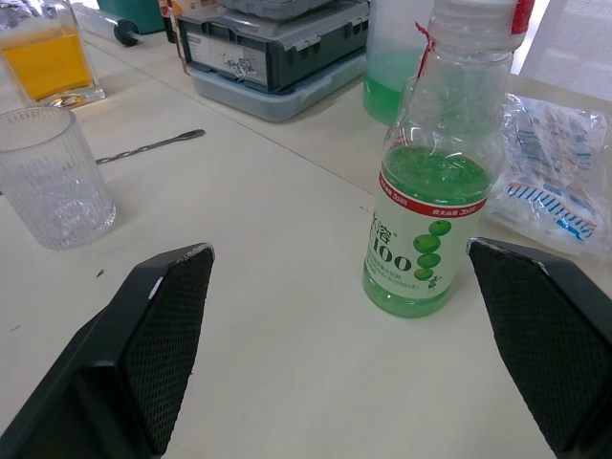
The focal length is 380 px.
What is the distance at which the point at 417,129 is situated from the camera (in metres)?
0.190

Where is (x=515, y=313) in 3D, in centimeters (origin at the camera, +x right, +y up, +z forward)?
(4.6, -1.9, 8.2)

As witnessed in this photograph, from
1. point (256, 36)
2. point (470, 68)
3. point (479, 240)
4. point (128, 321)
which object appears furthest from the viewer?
point (256, 36)

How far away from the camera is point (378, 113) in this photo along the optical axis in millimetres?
454

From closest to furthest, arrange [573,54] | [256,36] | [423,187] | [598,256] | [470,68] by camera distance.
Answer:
[470,68], [423,187], [598,256], [256,36], [573,54]

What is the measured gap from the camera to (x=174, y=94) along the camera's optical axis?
0.522 meters

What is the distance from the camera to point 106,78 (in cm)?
55.2

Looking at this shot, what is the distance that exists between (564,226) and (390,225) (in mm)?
156

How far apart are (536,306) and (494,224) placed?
0.273 metres

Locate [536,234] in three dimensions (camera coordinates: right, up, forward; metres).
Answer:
(0.181, -0.006, 0.294)

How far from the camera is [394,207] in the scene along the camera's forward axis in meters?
0.216

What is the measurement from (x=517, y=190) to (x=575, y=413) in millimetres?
271

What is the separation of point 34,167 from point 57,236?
2.57 inches

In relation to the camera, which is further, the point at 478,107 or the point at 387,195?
the point at 387,195

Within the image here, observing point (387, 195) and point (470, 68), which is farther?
point (387, 195)

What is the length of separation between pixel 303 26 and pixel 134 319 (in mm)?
462

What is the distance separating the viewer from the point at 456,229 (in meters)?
0.209

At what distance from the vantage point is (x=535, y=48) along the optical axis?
59.6 cm

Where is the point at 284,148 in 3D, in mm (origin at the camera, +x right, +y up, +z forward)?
(-26, 88, 424)

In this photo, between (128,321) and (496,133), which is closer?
(128,321)

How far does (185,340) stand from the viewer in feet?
0.265

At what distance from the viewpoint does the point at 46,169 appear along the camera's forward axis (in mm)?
264

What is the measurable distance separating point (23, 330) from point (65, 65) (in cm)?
35.9
